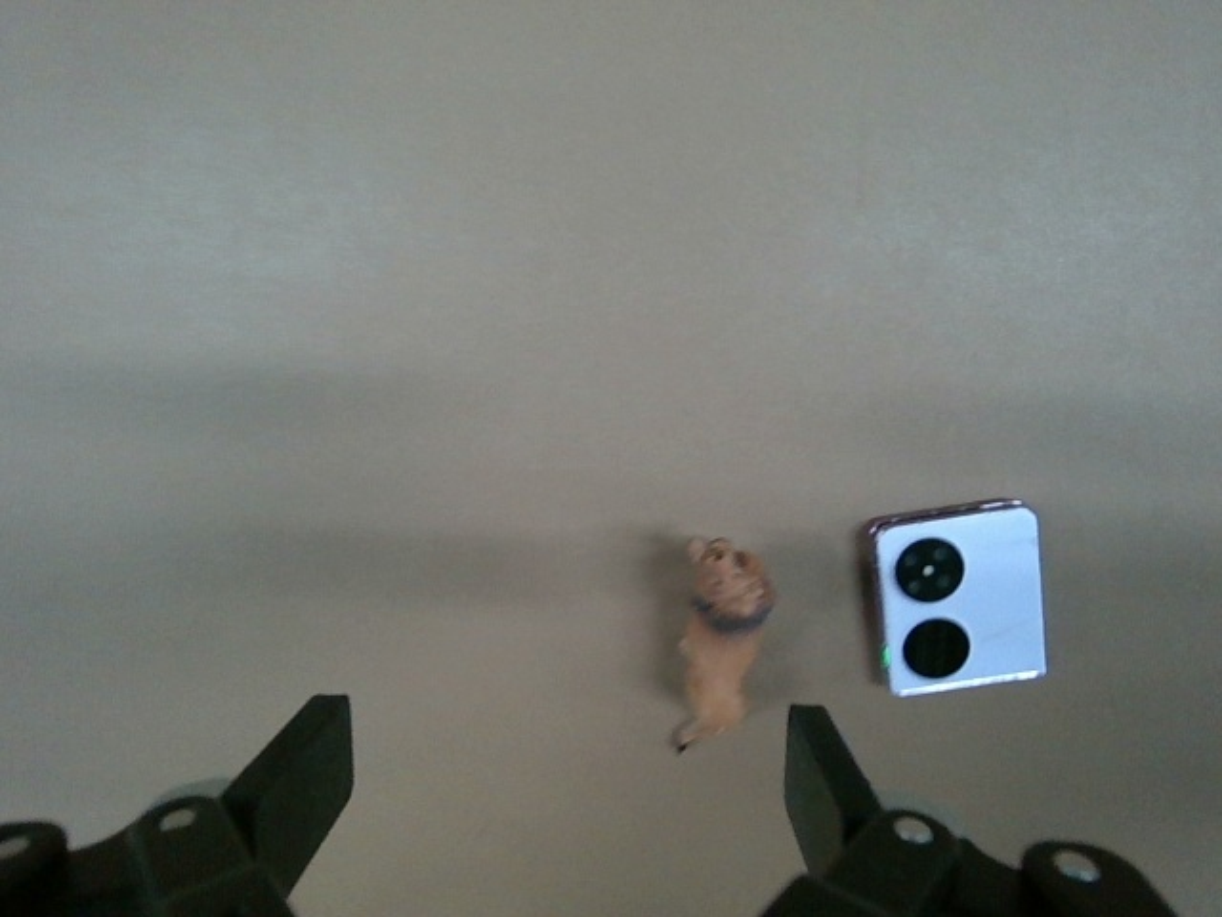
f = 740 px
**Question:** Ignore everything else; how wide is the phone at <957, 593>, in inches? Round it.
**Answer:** 3 in.

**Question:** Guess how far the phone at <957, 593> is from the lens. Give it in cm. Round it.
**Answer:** 35 cm.

